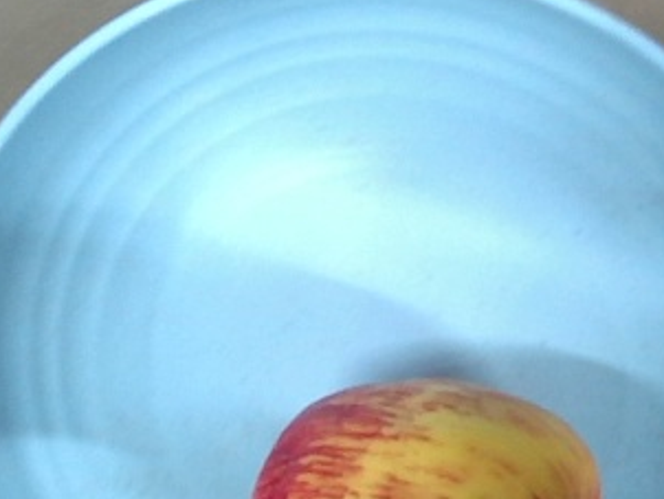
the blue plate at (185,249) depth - 0.200 meters
